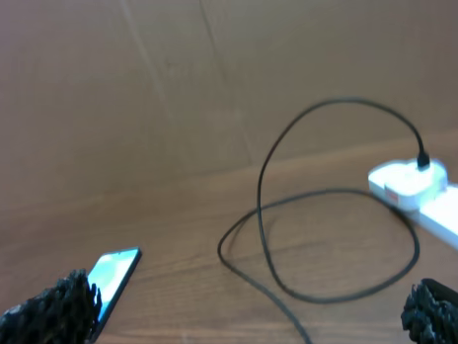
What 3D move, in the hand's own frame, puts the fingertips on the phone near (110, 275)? Left by 222 millimetres; down by 256 millimetres; forward by 294 millimetres.
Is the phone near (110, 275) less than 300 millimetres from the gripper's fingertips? No.
